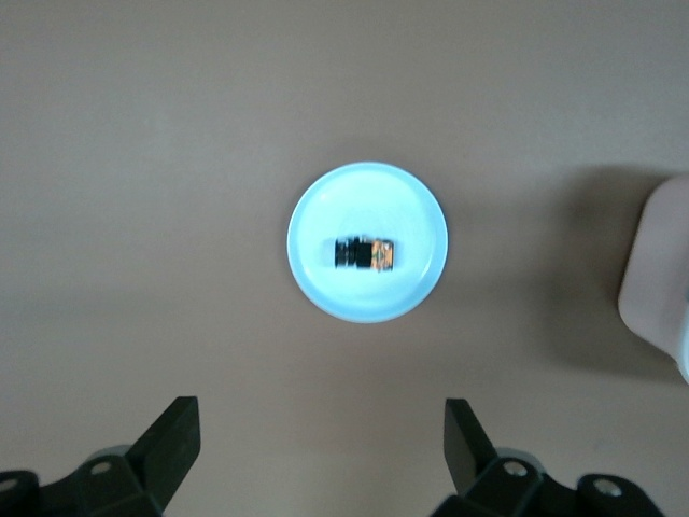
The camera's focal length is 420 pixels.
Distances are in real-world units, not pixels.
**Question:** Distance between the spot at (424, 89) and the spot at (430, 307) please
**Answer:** About 256 mm.

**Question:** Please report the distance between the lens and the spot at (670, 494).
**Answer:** About 567 mm.

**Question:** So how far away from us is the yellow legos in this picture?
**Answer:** No yellow legos visible.

